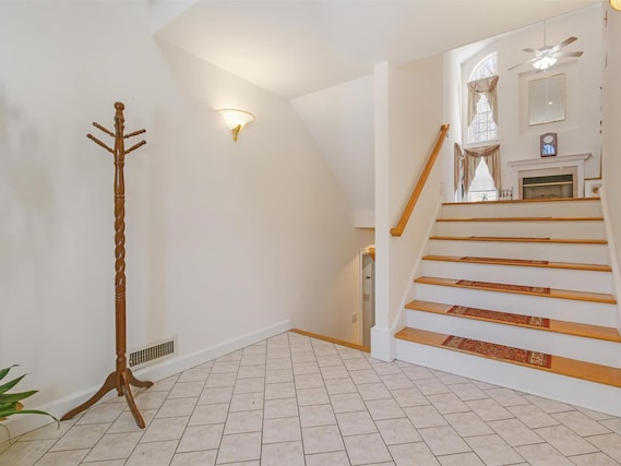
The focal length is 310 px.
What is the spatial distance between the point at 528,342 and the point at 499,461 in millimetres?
962

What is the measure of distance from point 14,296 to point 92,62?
135 centimetres

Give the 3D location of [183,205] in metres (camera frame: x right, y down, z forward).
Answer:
(-0.92, -0.20, 2.31)

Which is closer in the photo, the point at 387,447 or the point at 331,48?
the point at 387,447

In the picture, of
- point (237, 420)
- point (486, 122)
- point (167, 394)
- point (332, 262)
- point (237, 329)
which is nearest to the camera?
point (237, 420)

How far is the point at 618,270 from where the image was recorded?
1.90 m

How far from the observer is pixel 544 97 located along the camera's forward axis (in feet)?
23.4

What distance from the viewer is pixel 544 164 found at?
706cm

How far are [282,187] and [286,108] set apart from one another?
803 mm

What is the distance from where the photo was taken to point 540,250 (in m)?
2.52

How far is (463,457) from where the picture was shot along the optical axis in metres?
1.33

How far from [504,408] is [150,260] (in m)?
2.33

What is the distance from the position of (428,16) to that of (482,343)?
84.8 inches

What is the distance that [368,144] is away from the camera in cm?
323

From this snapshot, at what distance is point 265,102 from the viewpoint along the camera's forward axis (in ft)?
9.64

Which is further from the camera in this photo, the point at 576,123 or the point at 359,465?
the point at 576,123

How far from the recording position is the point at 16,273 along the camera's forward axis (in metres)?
1.62

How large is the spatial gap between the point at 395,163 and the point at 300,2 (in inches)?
49.7

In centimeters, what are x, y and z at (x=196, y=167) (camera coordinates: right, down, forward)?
(-86, -50, 239)

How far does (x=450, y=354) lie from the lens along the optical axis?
2.08m

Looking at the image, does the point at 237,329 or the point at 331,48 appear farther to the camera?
the point at 237,329

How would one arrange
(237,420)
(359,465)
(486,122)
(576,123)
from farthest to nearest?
(486,122)
(576,123)
(237,420)
(359,465)

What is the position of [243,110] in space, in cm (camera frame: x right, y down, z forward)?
(-54, -100, 255)
